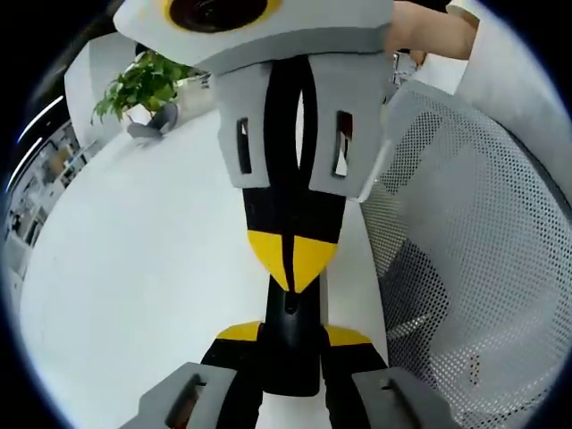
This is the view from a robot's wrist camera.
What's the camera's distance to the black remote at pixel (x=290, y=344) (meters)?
0.098 m

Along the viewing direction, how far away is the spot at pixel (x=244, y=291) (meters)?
0.143 m

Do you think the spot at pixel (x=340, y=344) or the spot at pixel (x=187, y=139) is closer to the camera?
the spot at pixel (x=340, y=344)

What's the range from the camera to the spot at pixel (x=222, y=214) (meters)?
0.195 m

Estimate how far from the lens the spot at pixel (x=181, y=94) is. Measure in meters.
0.372 m

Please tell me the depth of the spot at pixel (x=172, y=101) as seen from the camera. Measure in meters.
0.371 m

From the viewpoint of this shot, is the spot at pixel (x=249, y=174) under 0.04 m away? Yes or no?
no

